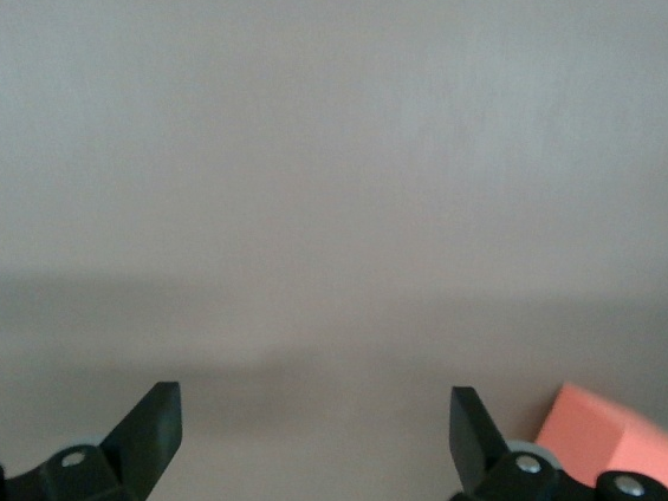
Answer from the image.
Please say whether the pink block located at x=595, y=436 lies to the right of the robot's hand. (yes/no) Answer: Yes
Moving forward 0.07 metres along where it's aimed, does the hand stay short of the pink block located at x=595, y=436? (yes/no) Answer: Yes
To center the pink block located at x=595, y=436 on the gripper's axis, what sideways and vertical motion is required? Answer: Right: 0.154 metres; down: 0.062 metres
